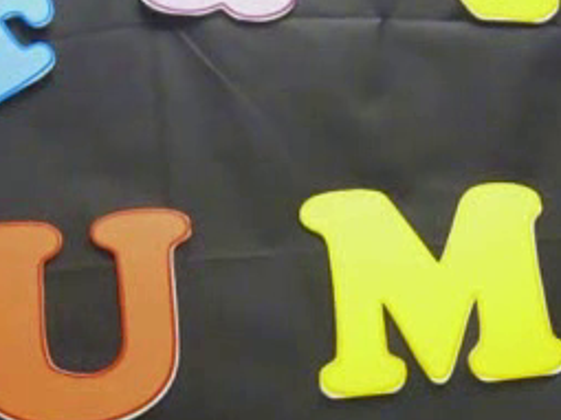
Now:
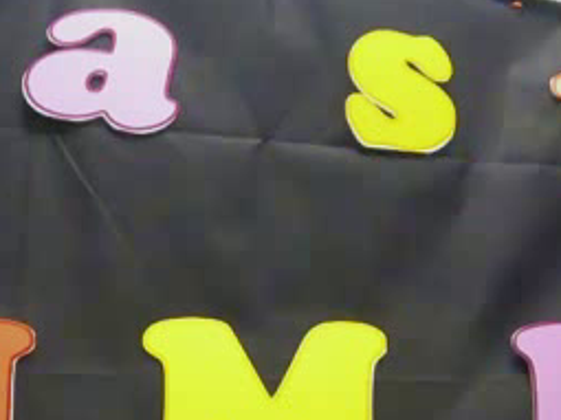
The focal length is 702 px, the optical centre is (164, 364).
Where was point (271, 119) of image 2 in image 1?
[385, 1]
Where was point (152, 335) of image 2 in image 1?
[309, 210]
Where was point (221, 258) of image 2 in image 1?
[362, 132]
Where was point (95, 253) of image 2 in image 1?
[238, 138]
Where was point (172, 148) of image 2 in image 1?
[296, 33]
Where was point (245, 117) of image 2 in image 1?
[360, 0]
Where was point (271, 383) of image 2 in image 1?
[436, 248]
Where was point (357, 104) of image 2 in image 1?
out of view
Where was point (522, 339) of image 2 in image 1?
out of view
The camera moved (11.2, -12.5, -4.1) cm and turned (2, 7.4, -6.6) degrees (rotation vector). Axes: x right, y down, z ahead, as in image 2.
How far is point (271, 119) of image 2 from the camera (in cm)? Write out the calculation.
Same point in image 1: (385, 1)
Lens distortion: too large to triangulate
Depth by eye ~ 94.3 cm
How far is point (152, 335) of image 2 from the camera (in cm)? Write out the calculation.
Same point in image 1: (309, 210)
Lens distortion: too large to triangulate
Depth by eye ~ 91.0 cm
